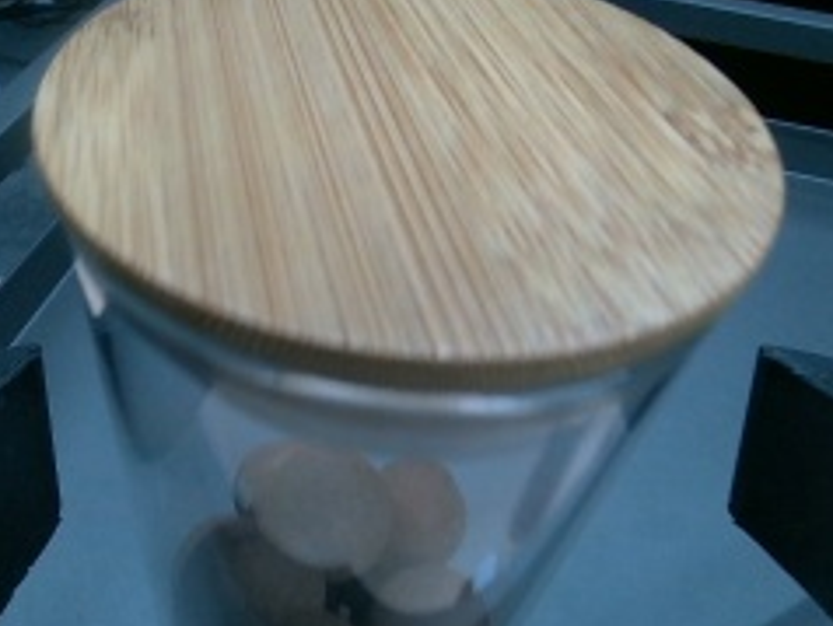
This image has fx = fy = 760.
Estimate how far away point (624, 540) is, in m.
0.18
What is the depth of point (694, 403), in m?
0.21
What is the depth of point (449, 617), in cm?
8.1
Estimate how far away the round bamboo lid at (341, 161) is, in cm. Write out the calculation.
True size ≈ 6.1 cm
Endpoints: (35, 118), (776, 224)
Size in pixels = √((776 - 35)² + (224 - 118)²) = 749 px
Depth = focal length × true size / size in pixels = 760 × 6.1 / 749 = 6.2 cm
